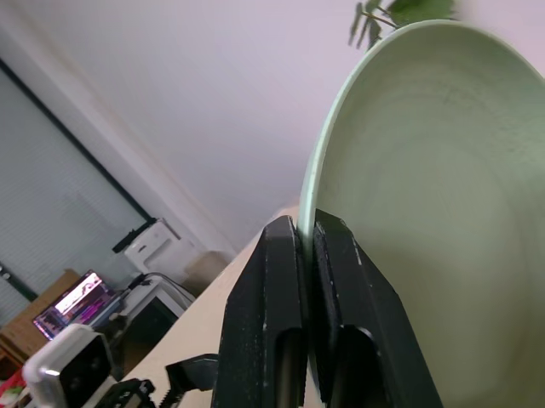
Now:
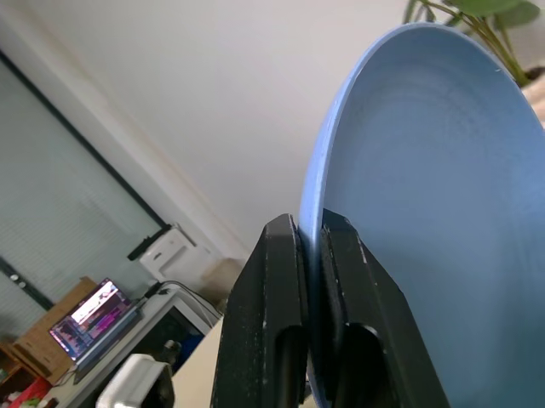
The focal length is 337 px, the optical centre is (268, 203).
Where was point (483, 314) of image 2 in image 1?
hidden
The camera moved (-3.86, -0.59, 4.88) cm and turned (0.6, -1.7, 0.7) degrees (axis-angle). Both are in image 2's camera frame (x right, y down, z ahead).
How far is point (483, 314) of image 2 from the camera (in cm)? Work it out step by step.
Match in image 1: hidden, so can't triangulate
Estimated depth ≈ 15.5 cm
